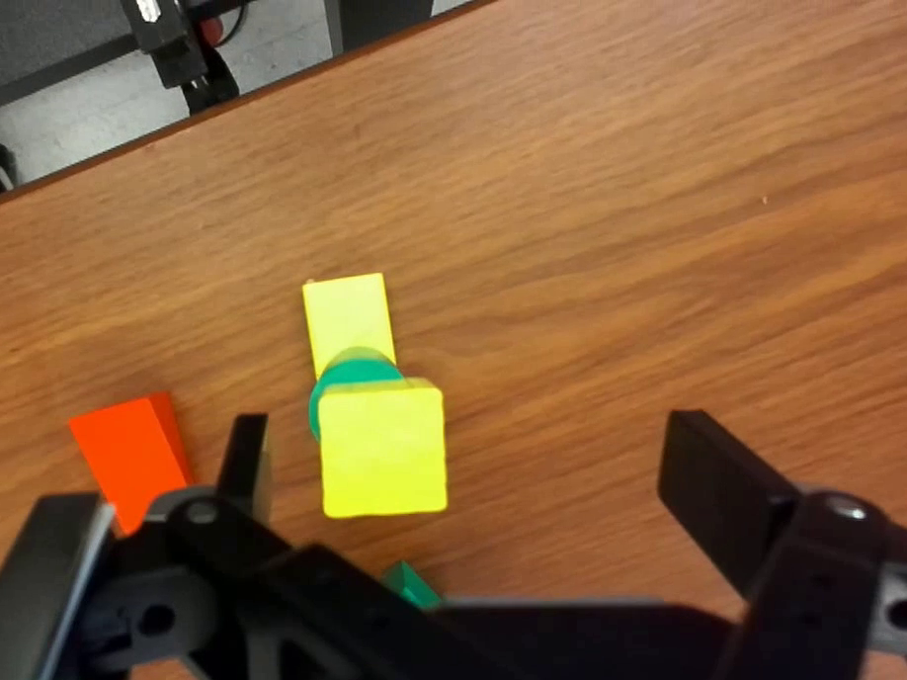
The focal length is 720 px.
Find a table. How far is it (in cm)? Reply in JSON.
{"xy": [604, 197], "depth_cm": 28.4}
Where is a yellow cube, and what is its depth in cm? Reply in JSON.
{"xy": [385, 454], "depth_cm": 19.1}
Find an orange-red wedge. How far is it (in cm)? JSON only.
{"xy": [131, 449], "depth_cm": 27.2}
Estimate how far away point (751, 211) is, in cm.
28.3
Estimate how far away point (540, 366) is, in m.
0.290
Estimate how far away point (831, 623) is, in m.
0.084
